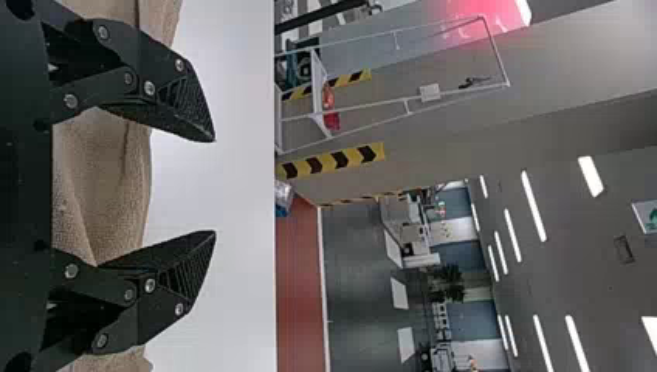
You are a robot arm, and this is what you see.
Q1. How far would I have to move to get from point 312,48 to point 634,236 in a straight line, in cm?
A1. approx. 325.7 cm

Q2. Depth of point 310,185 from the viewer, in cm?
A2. approx. 262.4 cm

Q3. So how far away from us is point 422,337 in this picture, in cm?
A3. approx. 919.5 cm

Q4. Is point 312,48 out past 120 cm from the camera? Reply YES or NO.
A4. YES

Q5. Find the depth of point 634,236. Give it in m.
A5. approx. 3.005 m

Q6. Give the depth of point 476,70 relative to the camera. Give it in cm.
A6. approx. 218.3 cm

